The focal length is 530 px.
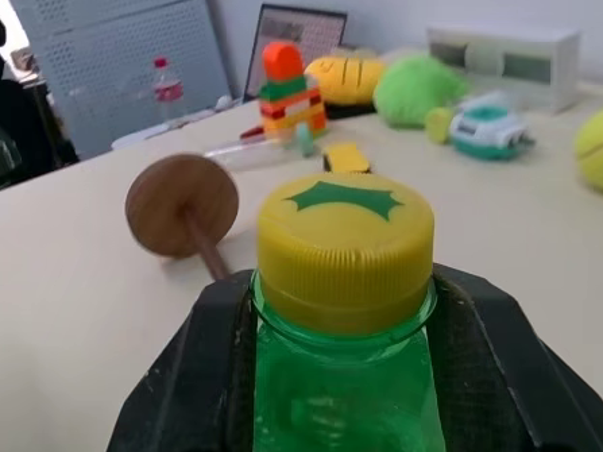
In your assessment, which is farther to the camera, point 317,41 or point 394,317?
point 317,41

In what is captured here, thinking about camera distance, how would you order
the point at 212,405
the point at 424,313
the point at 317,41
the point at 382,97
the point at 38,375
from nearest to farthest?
the point at 212,405
the point at 424,313
the point at 38,375
the point at 382,97
the point at 317,41

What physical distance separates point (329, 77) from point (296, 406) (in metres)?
0.607

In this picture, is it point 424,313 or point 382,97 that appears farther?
point 382,97

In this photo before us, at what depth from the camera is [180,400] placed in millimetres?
62

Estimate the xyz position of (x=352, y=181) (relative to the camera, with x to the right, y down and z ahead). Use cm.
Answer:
(0.9, -0.8, 9.3)

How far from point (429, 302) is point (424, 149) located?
476mm

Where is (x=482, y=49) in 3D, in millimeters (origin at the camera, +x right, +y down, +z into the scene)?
(201, -197, 601)

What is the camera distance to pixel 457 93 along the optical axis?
0.585 metres

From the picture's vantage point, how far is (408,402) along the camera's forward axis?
0.090m

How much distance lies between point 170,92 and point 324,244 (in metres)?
1.259

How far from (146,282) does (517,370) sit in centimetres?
38.0

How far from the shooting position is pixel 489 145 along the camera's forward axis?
0.479 metres

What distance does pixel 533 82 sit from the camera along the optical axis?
55.7 centimetres

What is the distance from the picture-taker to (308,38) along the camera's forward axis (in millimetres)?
1029

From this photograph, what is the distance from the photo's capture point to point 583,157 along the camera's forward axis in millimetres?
400

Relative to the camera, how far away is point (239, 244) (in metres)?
0.440

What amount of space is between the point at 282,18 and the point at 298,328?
3.692 feet

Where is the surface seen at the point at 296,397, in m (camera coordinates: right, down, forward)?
(-0.001, 0.029, 0.089)

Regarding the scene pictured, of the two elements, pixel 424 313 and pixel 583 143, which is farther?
pixel 583 143

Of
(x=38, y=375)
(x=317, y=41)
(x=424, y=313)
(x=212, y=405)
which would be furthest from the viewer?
(x=317, y=41)

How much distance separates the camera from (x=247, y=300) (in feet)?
0.274

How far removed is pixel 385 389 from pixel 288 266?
0.092 feet
